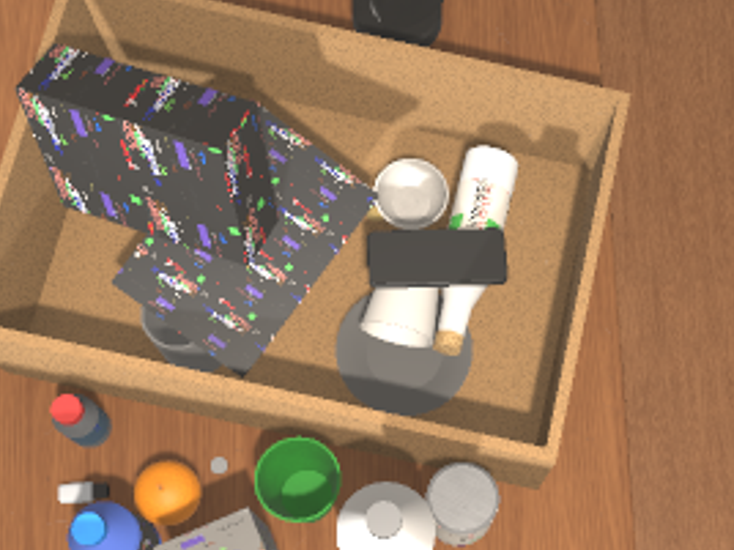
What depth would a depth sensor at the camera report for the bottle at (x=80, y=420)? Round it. 4 feet
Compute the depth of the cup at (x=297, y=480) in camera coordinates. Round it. 4 feet
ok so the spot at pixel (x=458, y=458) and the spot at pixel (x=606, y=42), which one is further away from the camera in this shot The spot at pixel (x=606, y=42)
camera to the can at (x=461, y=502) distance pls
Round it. 4 feet
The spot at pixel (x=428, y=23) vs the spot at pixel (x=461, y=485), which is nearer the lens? The spot at pixel (x=461, y=485)
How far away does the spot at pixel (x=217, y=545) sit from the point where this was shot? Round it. 4 feet
